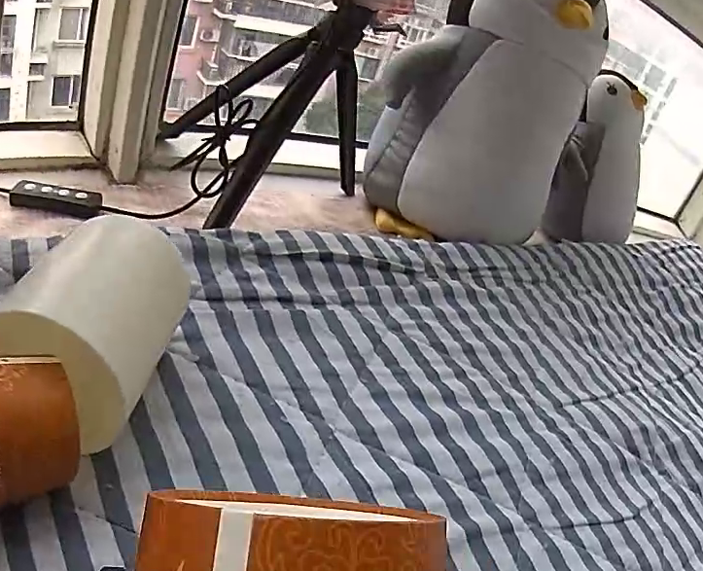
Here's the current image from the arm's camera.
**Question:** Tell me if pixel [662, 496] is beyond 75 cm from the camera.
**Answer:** No

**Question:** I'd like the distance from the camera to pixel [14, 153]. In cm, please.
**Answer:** Approximately 42.3 cm

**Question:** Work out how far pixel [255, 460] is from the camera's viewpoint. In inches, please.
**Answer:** Approximately 10.2 in

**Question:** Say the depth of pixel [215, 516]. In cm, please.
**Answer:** Approximately 8.3 cm

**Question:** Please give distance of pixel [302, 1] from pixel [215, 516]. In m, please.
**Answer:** Approximately 0.491 m

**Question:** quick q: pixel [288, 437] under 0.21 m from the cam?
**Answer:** No

